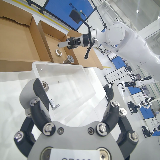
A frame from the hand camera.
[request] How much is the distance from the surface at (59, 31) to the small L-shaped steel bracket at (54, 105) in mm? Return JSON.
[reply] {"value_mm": 514}
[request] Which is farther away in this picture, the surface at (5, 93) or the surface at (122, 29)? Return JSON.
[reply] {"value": "surface at (122, 29)"}
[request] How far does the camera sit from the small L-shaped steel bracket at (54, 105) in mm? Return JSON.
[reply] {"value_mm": 300}
